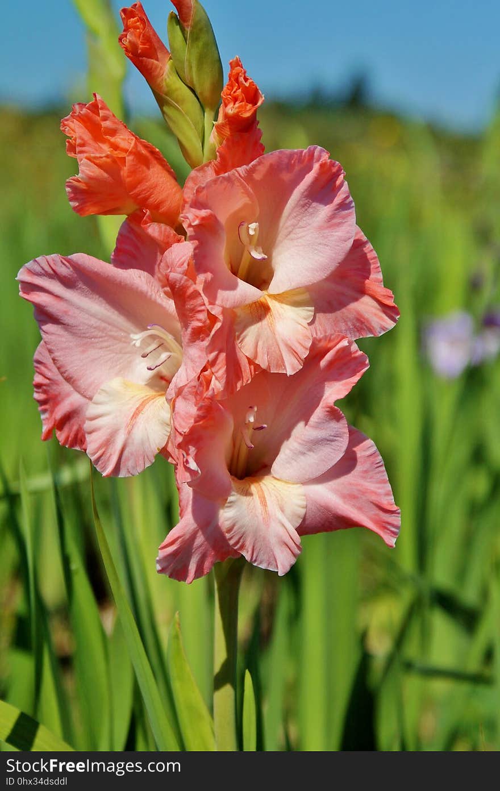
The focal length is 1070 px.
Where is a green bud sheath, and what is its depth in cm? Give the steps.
Location: (183, 115)
Endpoints: (169, 61), (197, 166)
Apparent size = √((197 - 169)² + (166 - 61)²) = 109 px
Physical size ≈ 4.1 cm
Distance from the camera = focal length · physical size / apparent size = 1070 · 4.1 / 109 = 40.2 cm
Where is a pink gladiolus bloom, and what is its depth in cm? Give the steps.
Location: (273, 468)
Endpoints: (157, 563), (365, 366)
Apparent size = √((365 - 157)² + (563 - 366)²) = 286 px
Physical size ≈ 10.5 cm
Distance from the camera = focal length · physical size / apparent size = 1070 · 10.5 / 286 = 39.3 cm
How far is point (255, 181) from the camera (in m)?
0.38
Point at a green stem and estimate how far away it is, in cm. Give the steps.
Location: (226, 653)
Endpoints: (225, 750), (228, 561)
Apparent size = √((228 - 225)² + (750 - 561)²) = 189 px
Physical size ≈ 7.4 cm
Distance from the camera = focal length · physical size / apparent size = 1070 · 7.4 / 189 = 41.9 cm
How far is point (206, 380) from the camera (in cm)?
37.7
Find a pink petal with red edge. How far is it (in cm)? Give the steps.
Location: (95, 319)
Endpoints: (27, 263), (166, 383)
Apparent size = √((166 - 27)² + (383 - 263)²) = 184 px
Physical size ≈ 6.9 cm
Distance from the camera = focal length · physical size / apparent size = 1070 · 6.9 / 184 = 40.1 cm
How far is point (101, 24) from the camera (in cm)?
54.5
